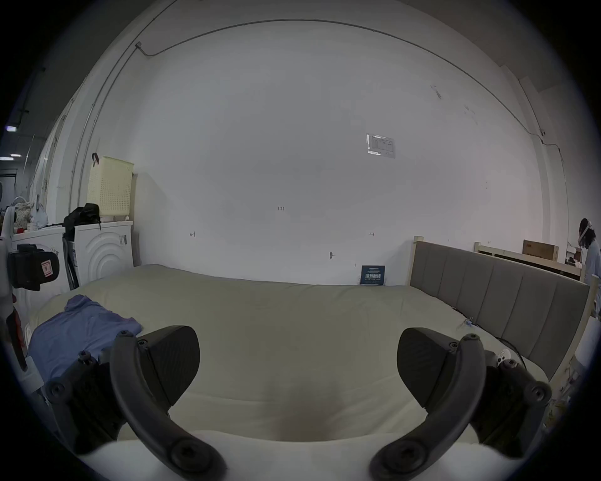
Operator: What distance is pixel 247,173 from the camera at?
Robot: Roughly 42.6 in.
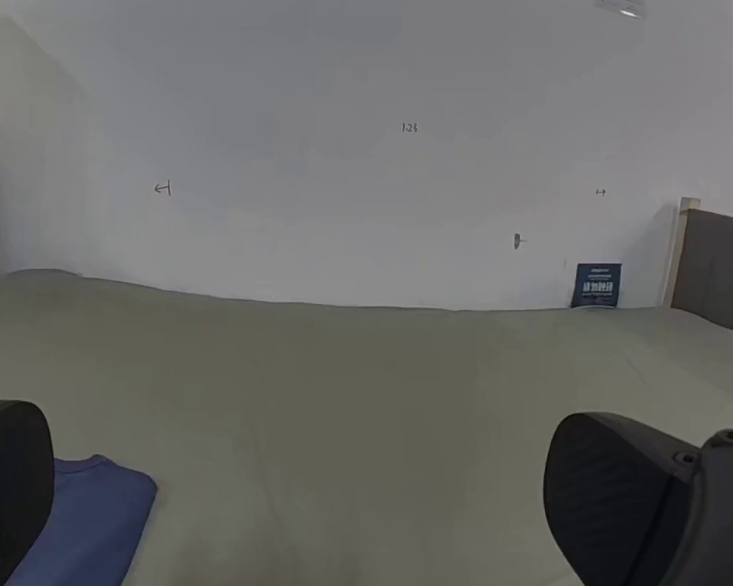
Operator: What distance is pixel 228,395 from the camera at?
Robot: Roughly 26.1 in.
